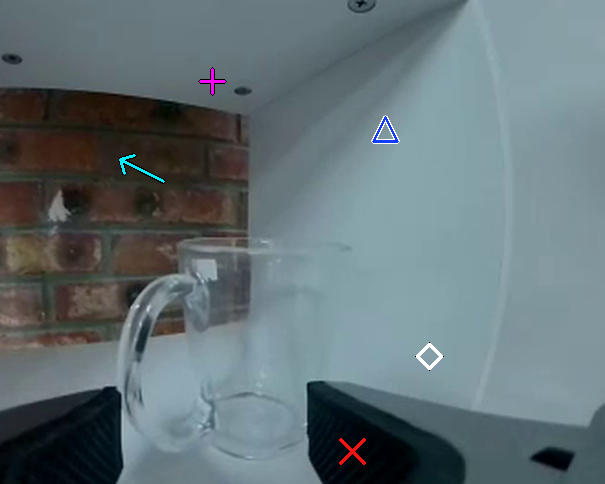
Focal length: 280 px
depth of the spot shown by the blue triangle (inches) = 6.7
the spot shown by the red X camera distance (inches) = 2.1
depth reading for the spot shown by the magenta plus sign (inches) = 8.1
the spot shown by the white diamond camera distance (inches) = 6.0
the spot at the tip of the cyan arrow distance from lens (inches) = 10.5
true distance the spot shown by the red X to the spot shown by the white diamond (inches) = 4.7
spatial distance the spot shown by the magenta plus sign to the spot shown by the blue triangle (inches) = 5.7
